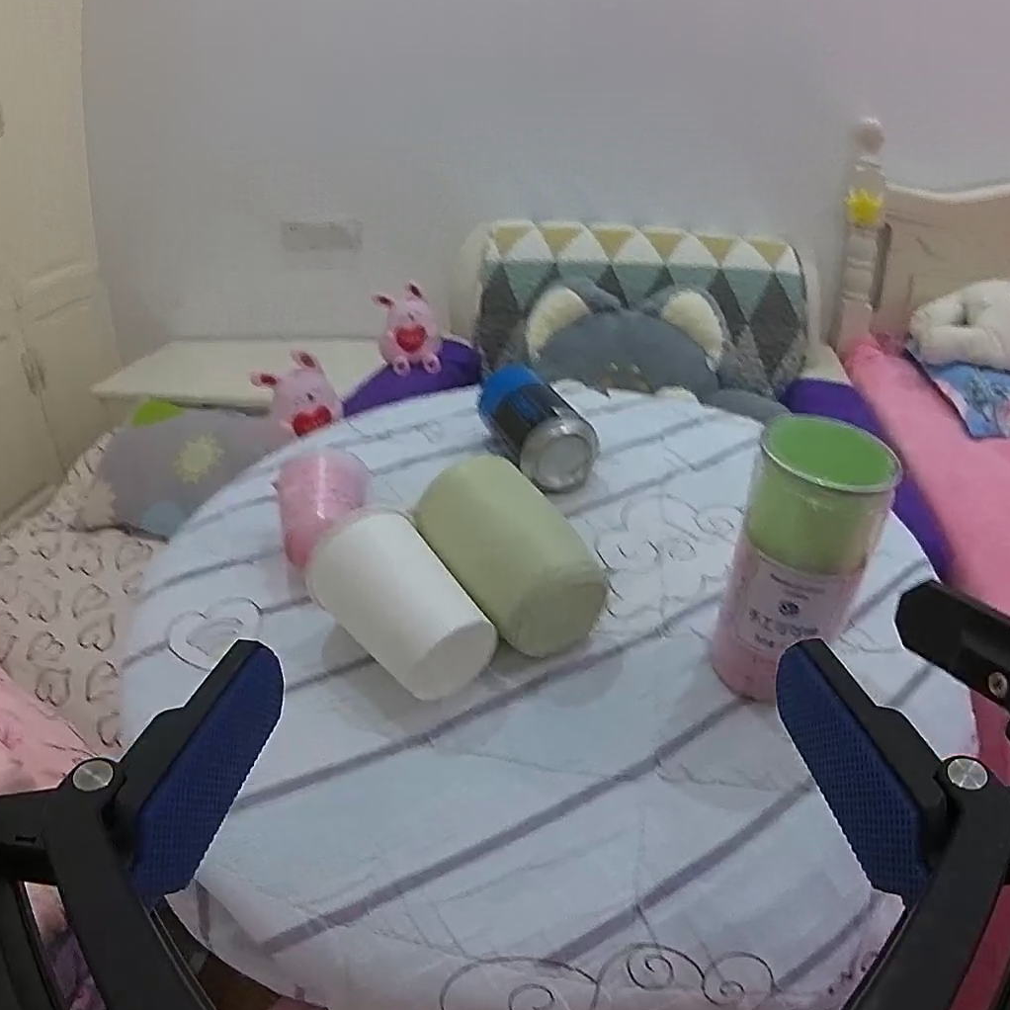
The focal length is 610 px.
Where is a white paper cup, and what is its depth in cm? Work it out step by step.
Pixel: (377, 576)
Edges: (332, 528), (475, 677)
Apparent size = sqrt((475 - 332)^2 + (677 - 528)^2) = 207 px
Physical size: about 10.5 cm
Distance from the camera = focal length * physical size / apparent size = 610 * 10.5 / 207 = 30.9 cm
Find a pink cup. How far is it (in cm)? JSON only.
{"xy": [321, 486], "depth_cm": 37.3}
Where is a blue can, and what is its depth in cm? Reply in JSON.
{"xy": [541, 433], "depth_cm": 43.5}
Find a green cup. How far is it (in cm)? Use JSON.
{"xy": [821, 495], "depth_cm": 22.4}
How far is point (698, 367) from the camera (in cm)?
102.5
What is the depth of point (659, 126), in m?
1.11
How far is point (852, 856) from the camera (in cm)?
19.3
